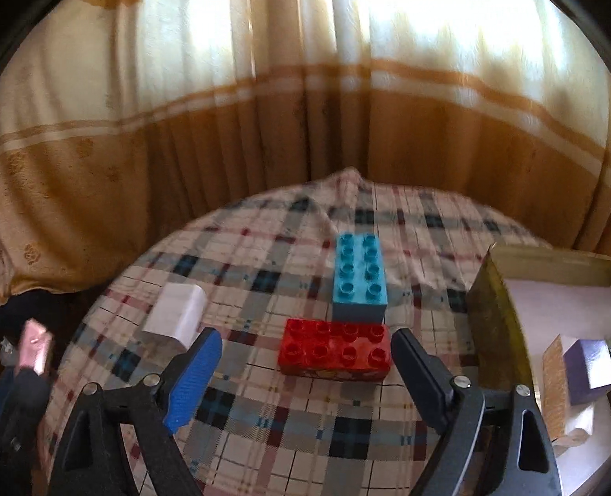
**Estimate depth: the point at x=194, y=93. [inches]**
25 in

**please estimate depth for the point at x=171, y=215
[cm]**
108 cm

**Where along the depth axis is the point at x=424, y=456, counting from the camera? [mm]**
81 mm

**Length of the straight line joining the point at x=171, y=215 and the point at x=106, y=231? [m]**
0.38 m

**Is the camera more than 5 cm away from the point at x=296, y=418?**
yep

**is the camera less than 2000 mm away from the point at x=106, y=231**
yep

